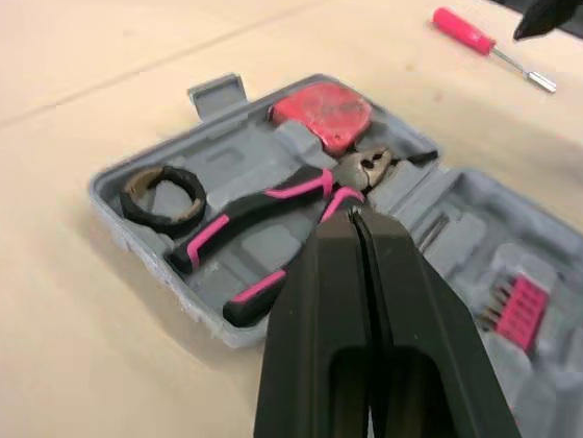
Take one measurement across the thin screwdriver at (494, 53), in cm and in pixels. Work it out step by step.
Physical size ≈ 17.6 cm
Edge pixels: (434, 12), (551, 92)
Size in the image = √((551 − 434)² + (92 − 12)²) = 142 px
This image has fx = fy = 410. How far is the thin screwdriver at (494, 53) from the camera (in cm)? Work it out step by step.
Distance = focal length × physical size / size in the image = 410 × 17.6 / 142 = 50.8 cm
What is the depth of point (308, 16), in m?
0.459
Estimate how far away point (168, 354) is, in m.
0.172
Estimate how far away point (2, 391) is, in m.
0.152
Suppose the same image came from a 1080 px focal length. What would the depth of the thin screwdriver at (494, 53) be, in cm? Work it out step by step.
Distance = focal length × physical size / size in the image = 1080 × 17.6 / 142 = 133.9 cm
